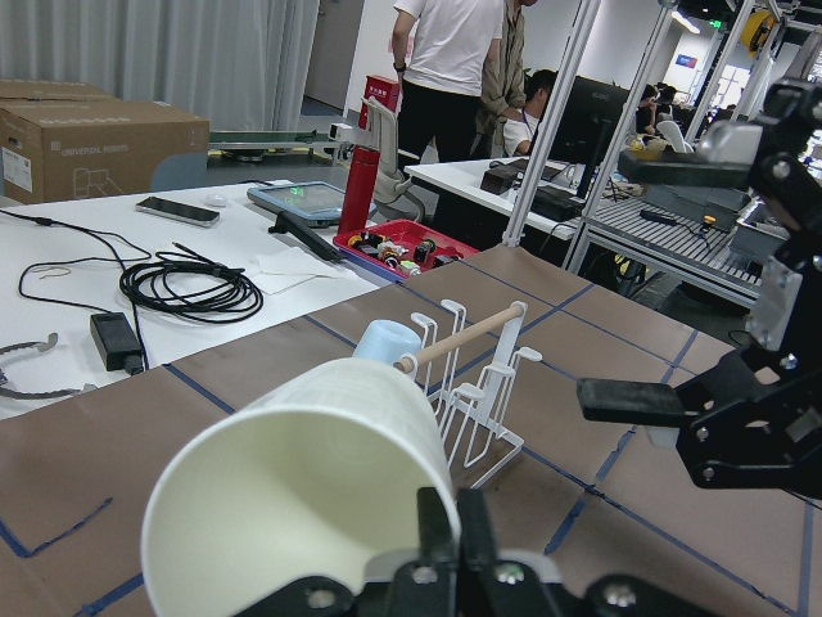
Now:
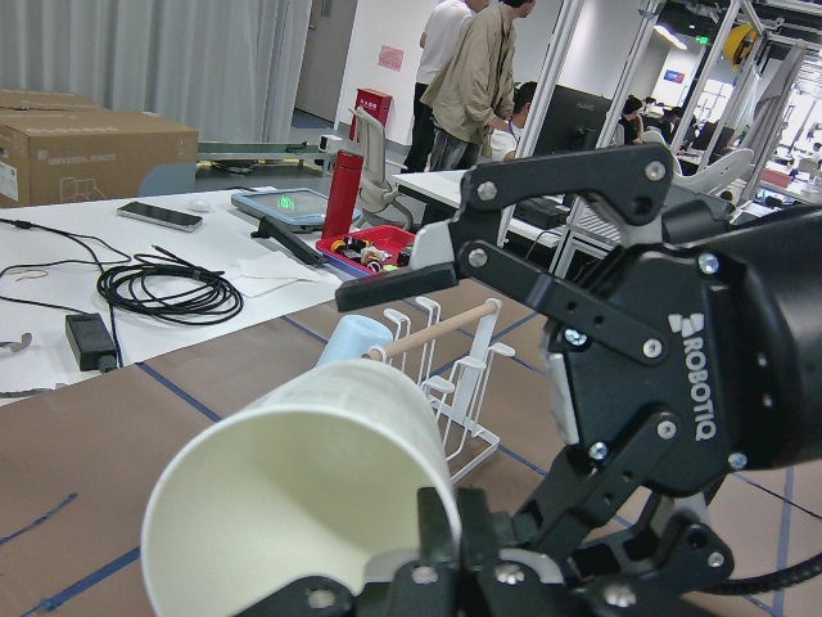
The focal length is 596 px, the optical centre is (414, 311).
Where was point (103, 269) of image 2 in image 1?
[124, 266]
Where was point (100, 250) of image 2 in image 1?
[121, 246]
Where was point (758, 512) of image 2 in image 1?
[781, 513]
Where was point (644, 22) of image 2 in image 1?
[663, 11]
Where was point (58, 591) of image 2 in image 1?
[99, 598]
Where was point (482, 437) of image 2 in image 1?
[506, 439]
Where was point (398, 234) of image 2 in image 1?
[414, 229]
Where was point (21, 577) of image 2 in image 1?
[63, 583]
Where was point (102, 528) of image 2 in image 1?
[138, 534]
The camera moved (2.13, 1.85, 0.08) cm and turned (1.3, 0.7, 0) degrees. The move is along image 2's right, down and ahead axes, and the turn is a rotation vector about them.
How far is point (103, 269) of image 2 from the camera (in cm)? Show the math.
Same point in image 1: (124, 266)
Lens distortion: small
Corrected for the turn = (124, 266) rotated by (-1.3, -0.7, 0) degrees = (115, 279)
Disparity in x = 115 − 103 = 12 px
Pixels from centre = 115 − 414 = -299 px
Depth = (focal length × move right − pixels from centre × move ahead) ÷ disparity = (596 × 2.13 − (-299) × 0.08) ÷ 12 = (1269.48 − (-23.92)) ÷ 12 = 1293.4 ÷ 12 = 107.8 cm
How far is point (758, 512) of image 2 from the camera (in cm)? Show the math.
Same point in image 1: (781, 513)
Lens distortion: small
Corrected for the turn = (781, 513) rotated by (-1.3, -0.7, 0) degrees = (774, 527)
Disparity in x = 774 − 758 = 16 px
Pixels from centre = 774 − 414 = 360 px
Depth = (focal length × move right − pixels from centre × move ahead) ÷ disparity = (596 × 2.13 − 360 × 0.08) ÷ 16 = (1269.48 − 28.8) ÷ 16 = 1240.68 ÷ 16 = 77.5 cm
